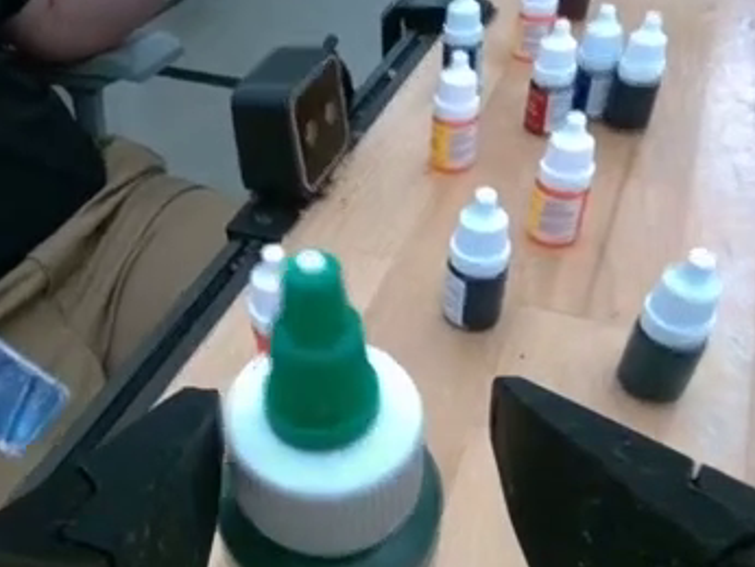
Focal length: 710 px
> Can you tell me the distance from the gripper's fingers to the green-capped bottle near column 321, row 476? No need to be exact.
0.02 m.
